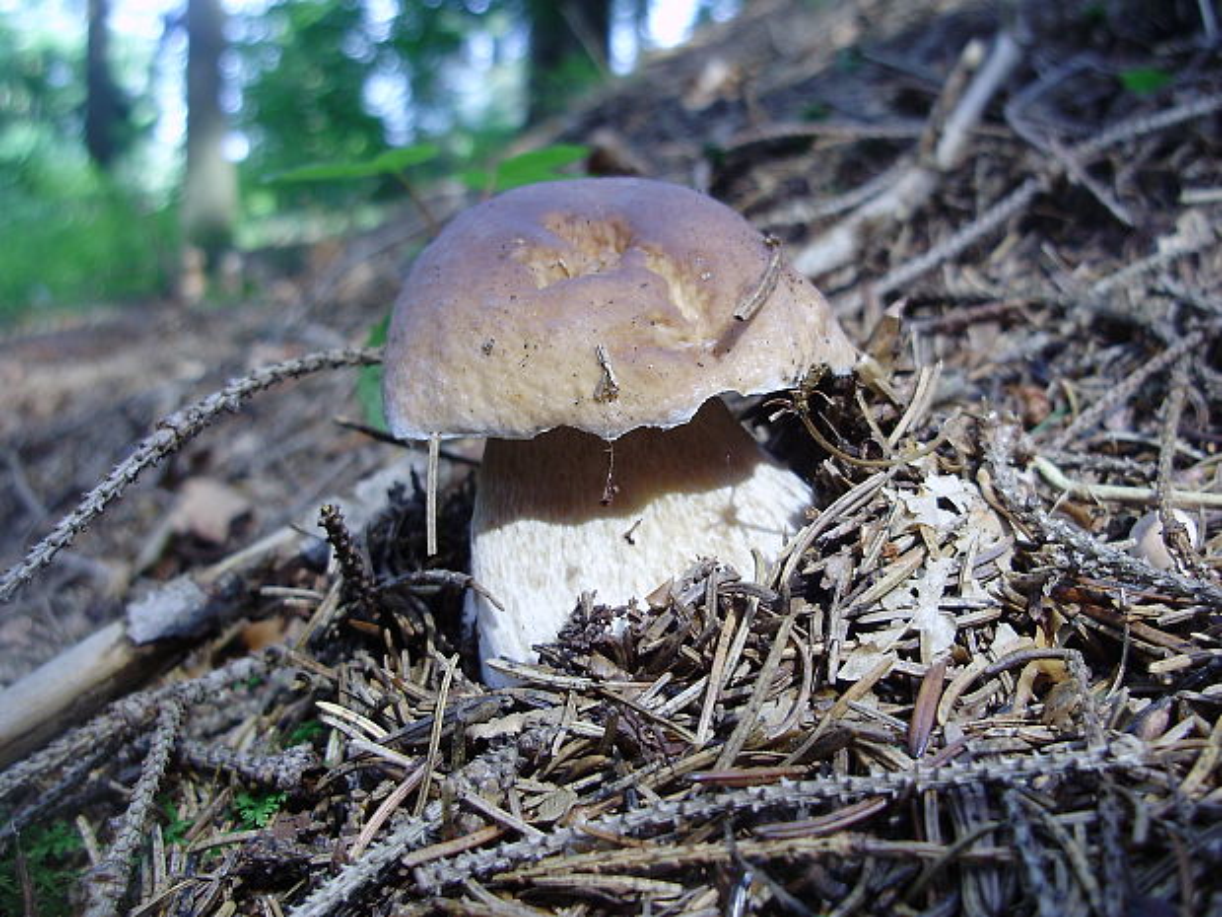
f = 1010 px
3D distance between the white mushroom stem at 621,533 and the twig at 759,803:
56 millimeters
the twig at 759,803 or the green leaf at 361,166 farther away:
the green leaf
the fallen branch at 921,164 observed depth:
270 millimeters
the white mushroom stem at 621,533 z-depth:
175 millimeters
camera distance the point at 138,716 minus the point at 619,367:
23 millimeters
dist the fallen branch at 921,164 to the green leaf at 361,166:
147 millimeters
